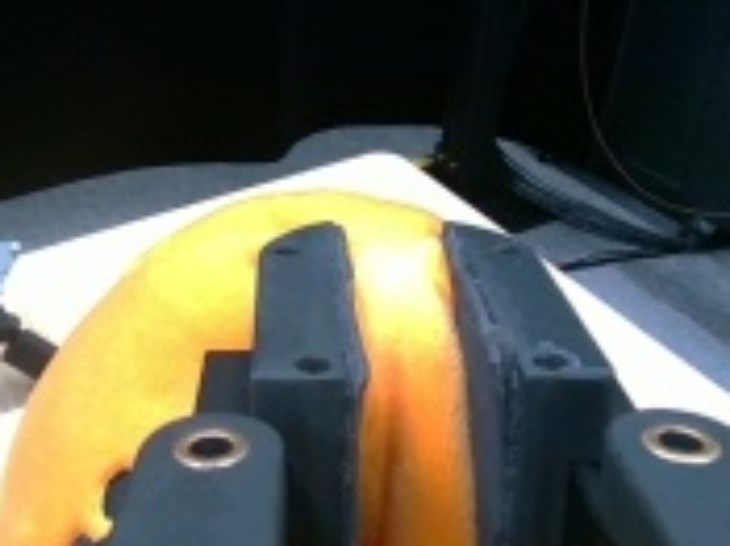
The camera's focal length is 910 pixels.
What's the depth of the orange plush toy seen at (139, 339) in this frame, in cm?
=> Its depth is about 10.9 centimetres.
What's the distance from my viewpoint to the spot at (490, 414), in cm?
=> The spot at (490, 414) sits about 8.2 centimetres away.
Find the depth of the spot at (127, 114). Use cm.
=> That's 165.5 centimetres.
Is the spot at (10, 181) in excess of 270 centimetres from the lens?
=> No.
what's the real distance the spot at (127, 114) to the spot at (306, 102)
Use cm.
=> I'd say 37.7 centimetres.
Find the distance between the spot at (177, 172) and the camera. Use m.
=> The spot at (177, 172) sits about 1.844 metres away.
